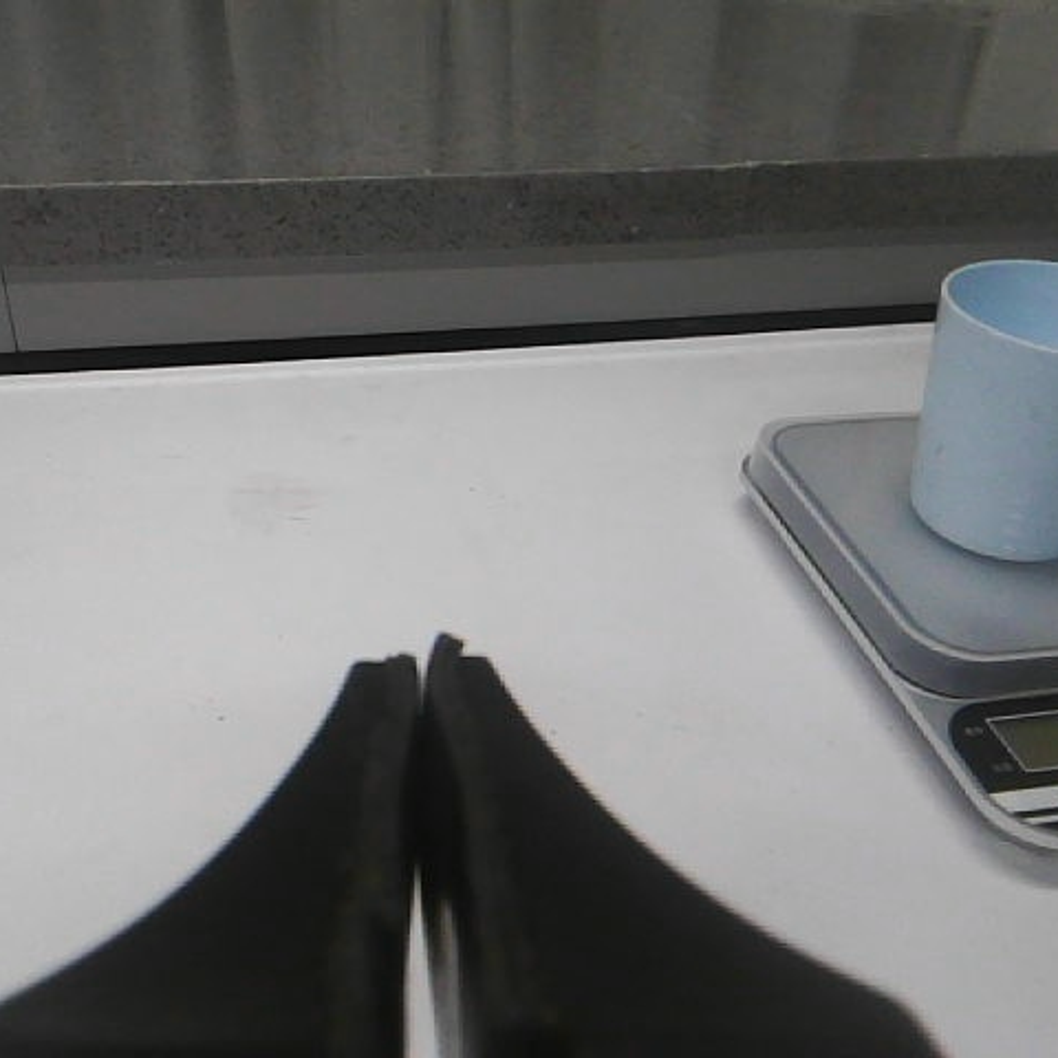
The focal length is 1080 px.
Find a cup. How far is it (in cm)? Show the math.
Pixel: (1017, 472)
Edge pixels: (1016, 261), (1016, 560)
Size in pixels = 560 - 261 = 299 px
True size ≈ 10.3 cm
Distance from the camera = focal length × true size / size in pixels = 1080 × 10.3 / 299 = 37.2 cm
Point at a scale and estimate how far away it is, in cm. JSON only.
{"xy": [997, 651], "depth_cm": 33.4}
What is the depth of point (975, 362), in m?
0.34
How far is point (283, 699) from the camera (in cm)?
35.9
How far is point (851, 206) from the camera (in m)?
0.56
